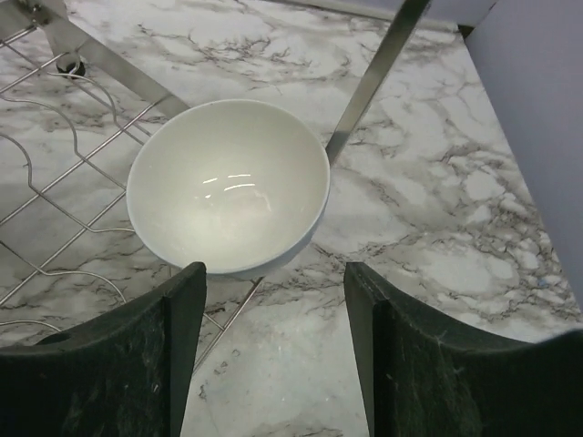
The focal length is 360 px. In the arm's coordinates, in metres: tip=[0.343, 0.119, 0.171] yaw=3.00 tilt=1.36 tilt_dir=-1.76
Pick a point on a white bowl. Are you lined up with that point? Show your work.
White bowl: pixel (230, 182)
Where the gripper would land if lowered vertically: (241, 332)
Error right in the picture ≈ -0.020 m
Error up in the picture ≈ 0.078 m
Picture right, in the arm's axes = (cos(yaw), sin(yaw)) = (cos(3.00), sin(3.00)) = (-0.990, 0.141)
Picture up, in the arm's axes = (-sin(yaw), cos(yaw)) = (-0.141, -0.990)
Move = error right × picture right + error up × picture up = -0.020 × (-0.990, 0.141) + 0.078 × (-0.141, -0.990) = (0.009, -0.080) m
New position = tip + move = (0.343, 0.119) + (0.009, -0.080) = (0.352, 0.039) m
Length of the move = √(0.009² + (-0.080)²) = 0.081 m
Lined up (within 0.02 m)? 0.081 ≥ 0.02, so no
